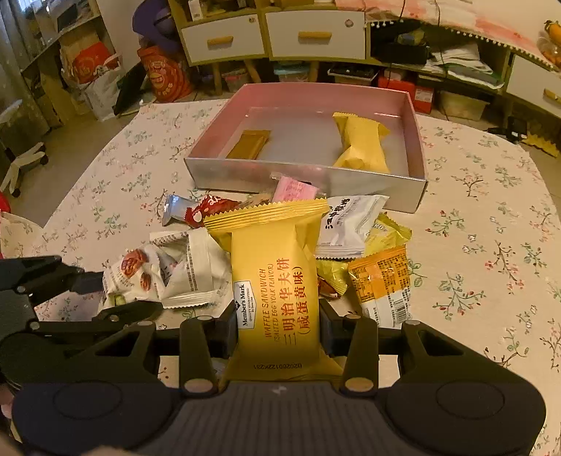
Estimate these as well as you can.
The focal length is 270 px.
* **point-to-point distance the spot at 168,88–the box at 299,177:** 134.0 centimetres
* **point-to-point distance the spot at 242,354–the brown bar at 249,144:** 28.5 centimetres
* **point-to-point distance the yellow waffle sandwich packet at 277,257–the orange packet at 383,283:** 9.9 centimetres
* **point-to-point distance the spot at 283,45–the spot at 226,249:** 104.2 centimetres
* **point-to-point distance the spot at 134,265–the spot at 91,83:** 161.9 centimetres
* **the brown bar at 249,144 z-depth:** 34.3 centimetres
